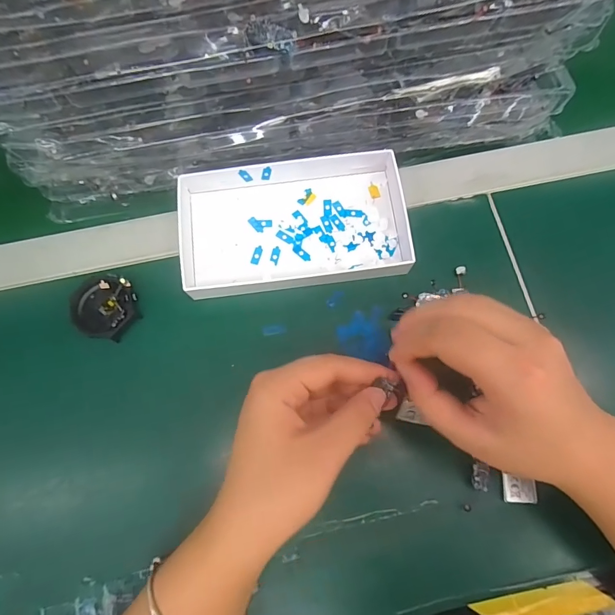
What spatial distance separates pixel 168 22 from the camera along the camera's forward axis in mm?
231

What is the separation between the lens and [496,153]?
0.354m

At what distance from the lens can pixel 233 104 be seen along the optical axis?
11.60 inches

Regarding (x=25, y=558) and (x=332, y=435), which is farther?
(x=25, y=558)

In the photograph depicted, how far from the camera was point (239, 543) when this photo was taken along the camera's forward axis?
200 mm

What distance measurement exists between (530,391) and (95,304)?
1.003ft

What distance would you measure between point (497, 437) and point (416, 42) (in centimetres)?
25.3

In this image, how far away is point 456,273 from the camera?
0.316 metres

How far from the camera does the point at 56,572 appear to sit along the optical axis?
267 millimetres

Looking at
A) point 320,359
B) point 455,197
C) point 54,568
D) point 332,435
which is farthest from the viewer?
point 455,197

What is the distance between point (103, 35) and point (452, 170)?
27.6 centimetres

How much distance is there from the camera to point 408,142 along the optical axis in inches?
13.65

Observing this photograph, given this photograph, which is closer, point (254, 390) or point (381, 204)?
point (254, 390)

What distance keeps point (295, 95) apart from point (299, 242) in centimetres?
10.8

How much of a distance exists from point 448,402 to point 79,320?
0.898 ft

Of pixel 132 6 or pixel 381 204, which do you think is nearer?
pixel 132 6

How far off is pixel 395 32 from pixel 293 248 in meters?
0.160

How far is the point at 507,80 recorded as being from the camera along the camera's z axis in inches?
12.53

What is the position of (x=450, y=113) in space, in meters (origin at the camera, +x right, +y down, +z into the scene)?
(0.116, -0.157, 0.324)

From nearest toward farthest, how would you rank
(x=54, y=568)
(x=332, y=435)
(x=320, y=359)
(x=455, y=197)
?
(x=332, y=435)
(x=320, y=359)
(x=54, y=568)
(x=455, y=197)

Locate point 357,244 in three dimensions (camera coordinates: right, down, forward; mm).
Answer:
(41, -51, 327)

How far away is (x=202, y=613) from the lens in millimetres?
196

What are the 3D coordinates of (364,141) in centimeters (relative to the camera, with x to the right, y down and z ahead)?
(4.8, -14.0, 33.8)
